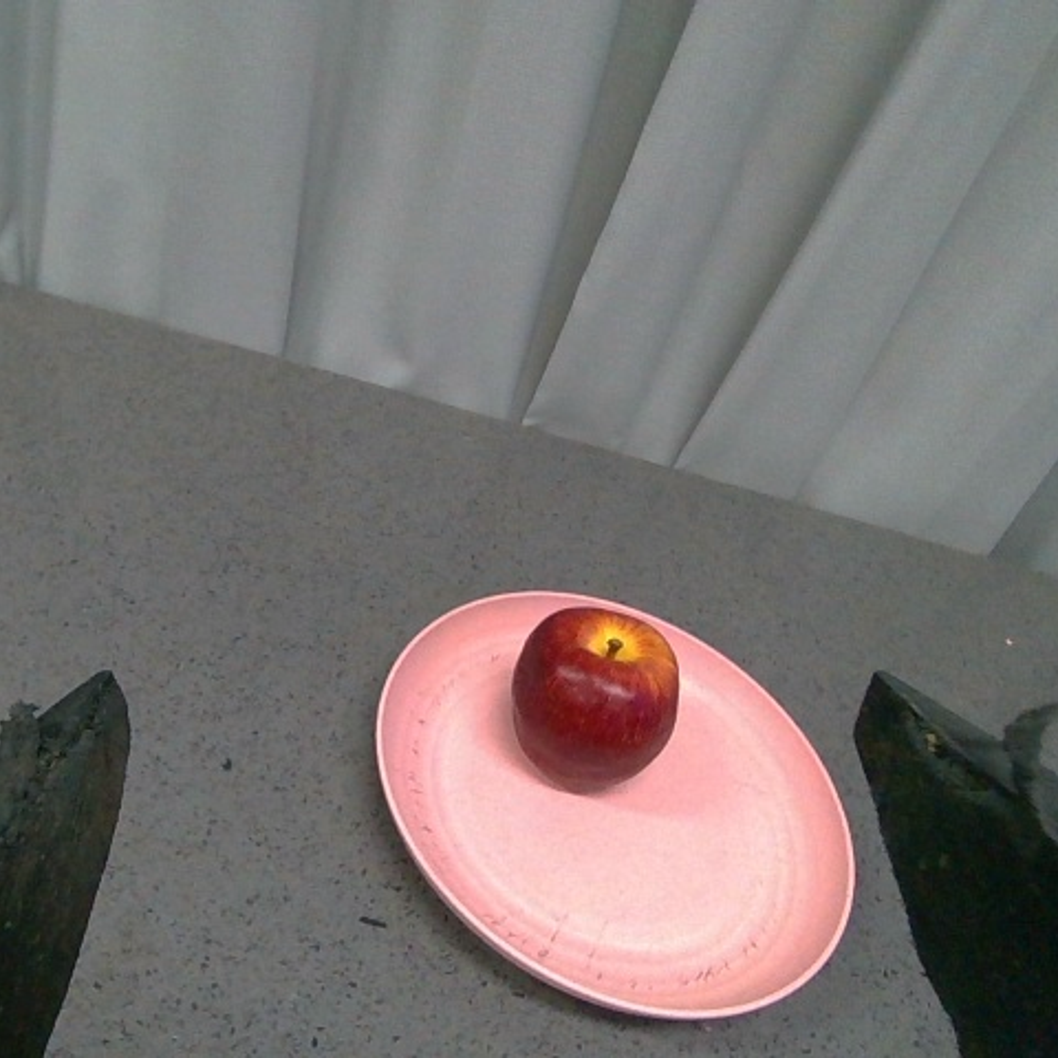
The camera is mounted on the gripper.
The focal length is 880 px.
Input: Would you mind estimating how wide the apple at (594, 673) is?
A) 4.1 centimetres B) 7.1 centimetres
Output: B
